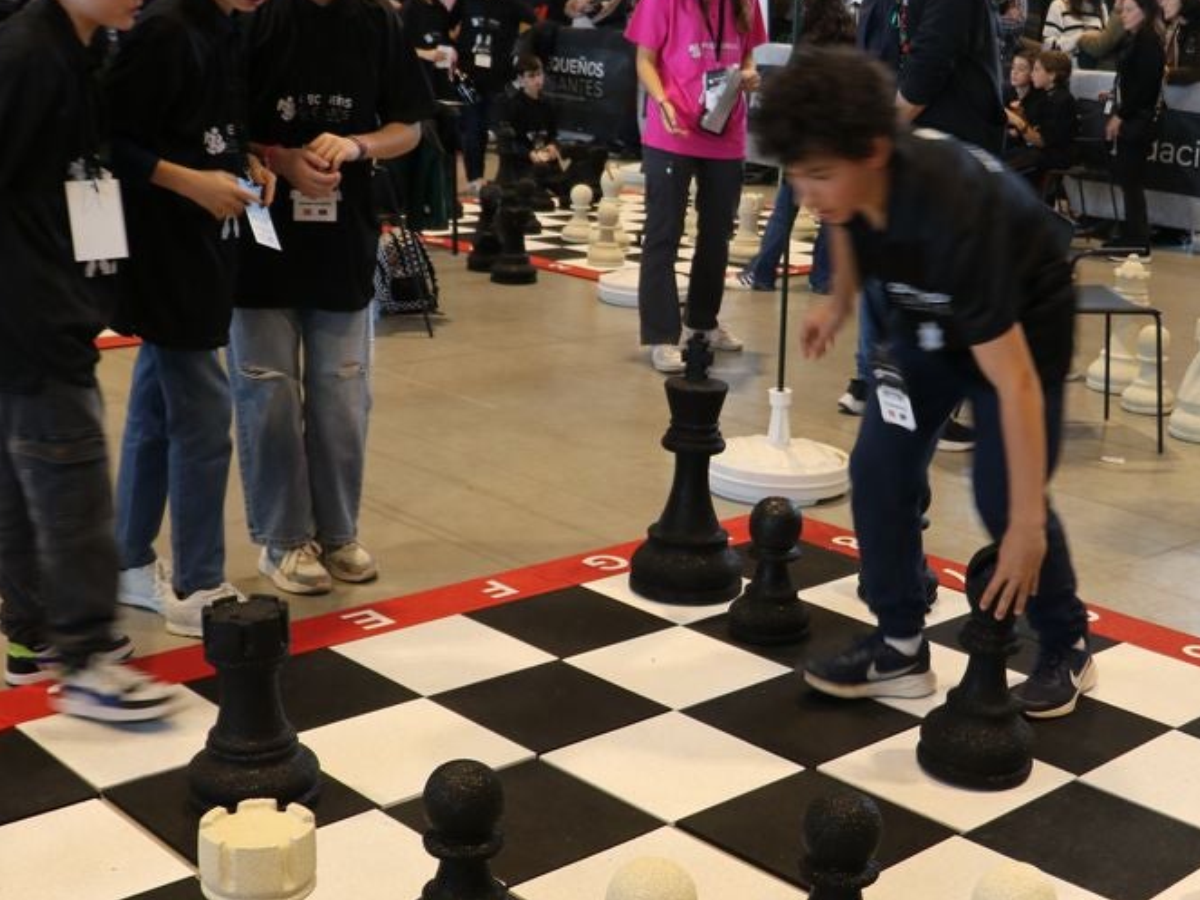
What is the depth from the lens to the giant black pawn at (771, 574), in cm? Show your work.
Edge pixels: (769, 497), (768, 651)
Real span across the view ~ 29.6 cm
Apparent span = sqrt((769 - 768)**2 + (651 - 497)**2) = 154 px
Focal length ~ 1750 px
Distance = focal length * real span / apparent span = 1750 * 29.6 / 154 = 336.4 cm
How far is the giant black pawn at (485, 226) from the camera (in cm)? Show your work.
Edge pixels: (496, 181), (478, 273)
Real span across the view ~ 39.2 cm
Apparent span = sqrt((496 - 478)**2 + (273 - 181)**2) = 94 px
Distance = focal length * real span / apparent span = 1750 * 39.2 / 94 = 729.8 cm
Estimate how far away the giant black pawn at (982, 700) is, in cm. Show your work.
Edge pixels: (981, 547), (979, 790)
Real span across the view ~ 38.9 cm
Apparent span = sqrt((981 - 979)**2 + (790 - 547)**2) = 243 px
Distance = focal length * real span / apparent span = 1750 * 38.9 / 243 = 280.1 cm
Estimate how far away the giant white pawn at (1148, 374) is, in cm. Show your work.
Edge pixels: (1155, 323), (1131, 412)
Real span across the view ~ 29.2 cm
Apparent span = sqrt((1155 - 1131)**2 + (412 - 323)**2) = 92 px
Distance = focal length * real span / apparent span = 1750 * 29.2 / 92 = 555.4 cm
